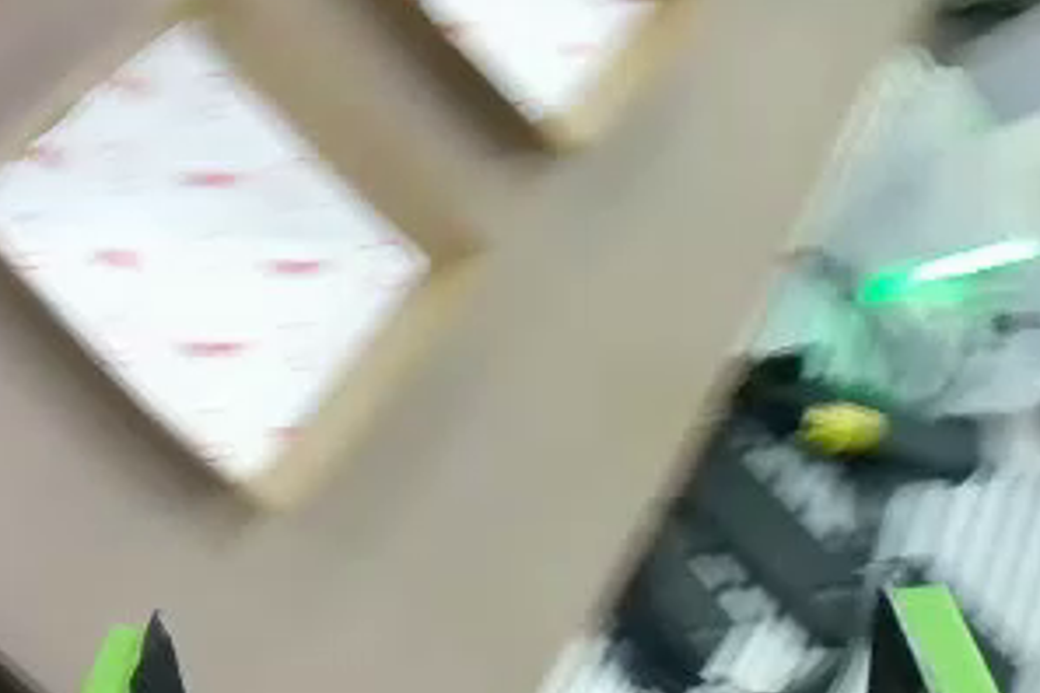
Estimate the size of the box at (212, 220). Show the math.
Real size ≈ 14.8 cm
Edges: (89, 85), (376, 401)
Apparent size = √((376 - 89)² + (401 - 85)²) = 427 px
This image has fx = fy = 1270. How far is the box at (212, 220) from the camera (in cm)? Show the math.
Distance from the camera = focal length × real size / apparent size = 1270 × 14.8 / 427 = 44.0 cm
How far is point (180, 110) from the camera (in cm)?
43.7
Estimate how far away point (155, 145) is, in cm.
42.7
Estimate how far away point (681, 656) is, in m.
0.660
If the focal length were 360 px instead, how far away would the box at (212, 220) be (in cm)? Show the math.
Distance from the camera = focal length × real size / apparent size = 360 × 14.8 / 427 = 12.5 cm
